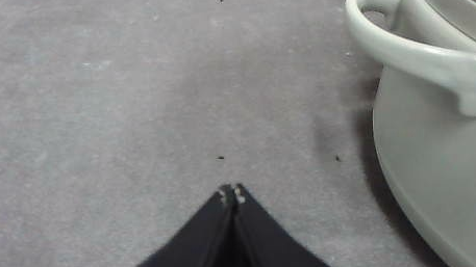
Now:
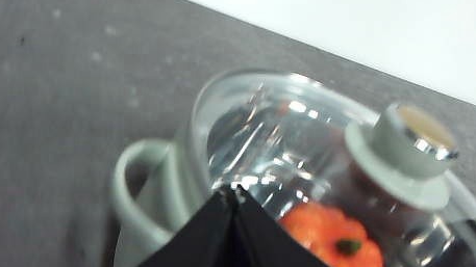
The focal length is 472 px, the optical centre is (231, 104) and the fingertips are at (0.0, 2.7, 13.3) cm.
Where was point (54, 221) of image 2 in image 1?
[299, 135]
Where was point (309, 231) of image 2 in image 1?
out of view
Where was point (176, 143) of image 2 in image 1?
out of view
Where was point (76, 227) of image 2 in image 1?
[323, 136]
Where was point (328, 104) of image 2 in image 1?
out of view
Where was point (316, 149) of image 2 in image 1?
out of view
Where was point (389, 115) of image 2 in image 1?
out of view
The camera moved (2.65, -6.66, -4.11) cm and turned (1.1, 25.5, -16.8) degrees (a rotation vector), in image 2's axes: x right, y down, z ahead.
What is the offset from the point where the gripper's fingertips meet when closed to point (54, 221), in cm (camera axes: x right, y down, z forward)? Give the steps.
In image 1: (299, 135)
Lens distortion: small
Corrected for the turn = (299, 135) rotated by (-1.1, -25.5, 16.8) degrees = (73, 133)
Shift in y = 133 − 221 = -88 px
Pixels from centre = 133 − 104 = 29 px
Depth = (focal length × move down − pixels from centre × move ahead) ÷ shift = (472 × (-6.66) − 29 × (-4.11)) ÷ (-88) = (-3143.52 − (-119.19)) ÷ (-88) = -3024.33 ÷ (-88) = 34.4 cm
Right of the camera = (x − centre x) × depth ÷ focal length = (54 − 231) × 34.4 ÷ 472 = -12.9 cm
Down from the camera = (y − centre y) × depth ÷ focal length = (221 − 104) × 34.4 ÷ 472 = 8.5 cm
Offset = (right, down, depth) − fingertips = (-12.9, 8.5, 34.4) − (0.0, 2.7, 13.3) = (-12.9, 5.8, 21.1) cm
If I closed now, would that point be between the fingertips? no
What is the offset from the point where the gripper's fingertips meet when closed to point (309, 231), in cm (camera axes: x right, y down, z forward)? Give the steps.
In image 1: out of view, so can't triangulate
Depth by eye ≈ 29.8 cm
Right of the camera = (x − centre x) × depth ÷ focal length = (309 − 231) × 29.8 ÷ 472 = 4.9 cm
Down from the camera = (y − centre y) × depth ÷ focal length = (231 − 104) × 29.8 ÷ 472 = 8.0 cm
Offset = (right, down, depth) − fingertips = (4.9, 8.0, 29.8) − (0.0, 2.7, 13.3) = (4.9, 5.3, 16.5) cm
If I closed now, would that point be between the fingertips? no
